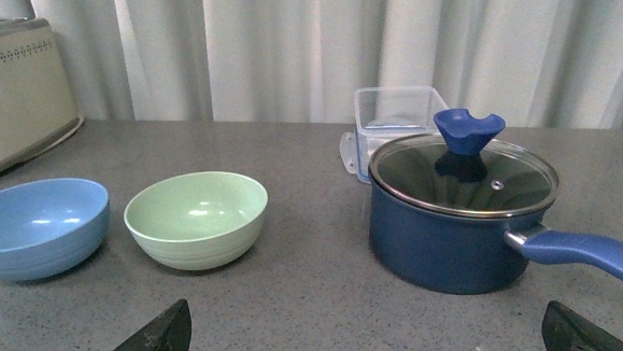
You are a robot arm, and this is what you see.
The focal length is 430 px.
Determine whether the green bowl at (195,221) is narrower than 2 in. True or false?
false
